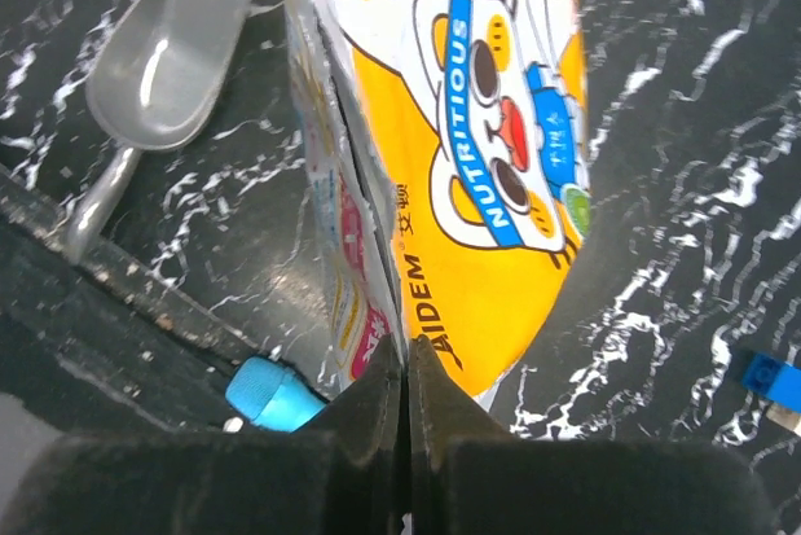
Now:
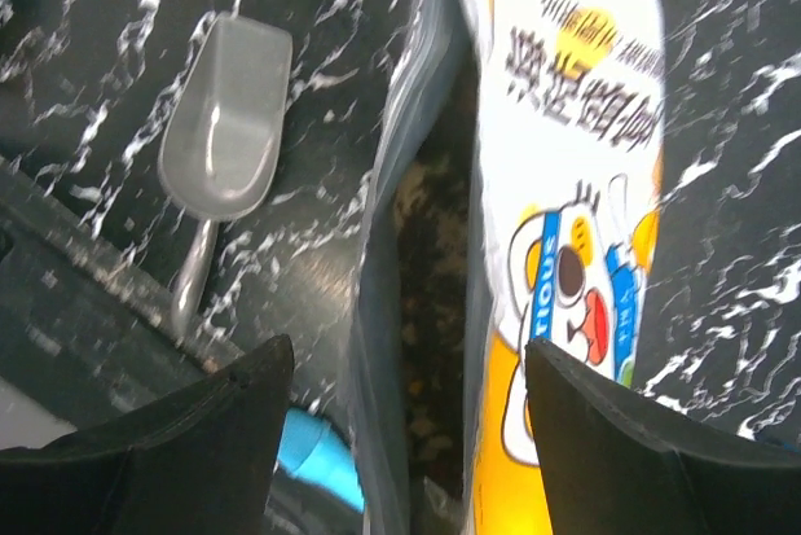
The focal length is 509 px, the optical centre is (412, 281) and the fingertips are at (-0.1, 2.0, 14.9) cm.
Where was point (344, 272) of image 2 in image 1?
[296, 207]
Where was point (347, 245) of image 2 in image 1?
[297, 178]
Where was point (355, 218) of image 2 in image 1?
[300, 150]
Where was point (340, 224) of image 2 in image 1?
[287, 157]
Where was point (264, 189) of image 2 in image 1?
[201, 119]
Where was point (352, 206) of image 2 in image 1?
[297, 139]
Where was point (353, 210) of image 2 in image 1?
[299, 142]
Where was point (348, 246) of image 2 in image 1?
[298, 179]
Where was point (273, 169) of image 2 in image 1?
[212, 99]
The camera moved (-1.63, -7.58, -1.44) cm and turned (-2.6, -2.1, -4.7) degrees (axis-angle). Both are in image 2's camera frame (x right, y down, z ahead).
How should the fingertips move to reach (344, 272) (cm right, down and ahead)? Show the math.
Match in image 1: (296, 207)
Lens distortion: small
Corrected for the turn = (296, 207) rotated by (2.6, 2.1, 4.7) degrees = (322, 175)
Parallax in y = 175 - 272 = -97 px
Pixels from centre = 175 - 281 = -106 px
Depth = (focal length · move down - pixels from centre · move ahead) / parallax = (509 · (-7.58) - (-106) · (-1.44)) / (-97) = (-3858.22 - 152.64) / (-97) = -4010.86 / (-97) = 41.3 cm
Right of the camera = (x - centre x) · depth / focal length = (344 - 412) · 41.3 / 509 = -5.5 cm
Down from the camera = (y - centre y) · depth / focal length = (272 - 281) · 41.3 / 509 = -0.7 cm
From the fingertips = (right, down, depth) - fingertips = (-5.5, -0.7, 41.3) - (-0.1, 2.0, 14.9) = (-5.4, -2.7, 26.4) cm
Would closing now pinch that exact spot? no
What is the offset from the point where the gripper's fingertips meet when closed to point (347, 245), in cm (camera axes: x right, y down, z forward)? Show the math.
Match in image 1: (297, 178)
Lens distortion: small
Corrected for the turn = (297, 178) rotated by (2.6, 2.1, 4.7) degrees = (325, 146)
Parallax in y = 146 - 245 = -99 px
Pixels from centre = 146 - 281 = -135 px
Depth = (focal length · move down - pixels from centre · move ahead) / parallax = (509 · (-7.58) - (-135) · (-1.44)) / (-99) = (-3858.22 - 194.4) / (-99) = -4052.62 / (-99) = 40.9 cm
Right of the camera = (x - centre x) · depth / focal length = (347 - 412) · 40.9 / 509 = -5.2 cm
Down from the camera = (y - centre y) · depth / focal length = (245 - 281) · 40.9 / 509 = -2.9 cm
From the fingertips = (right, down, depth) - fingertips = (-5.2, -2.9, 40.9) - (-0.1, 2.0, 14.9) = (-5.1, -4.9, 26.0) cm
Would closing now pinch that exact spot? no
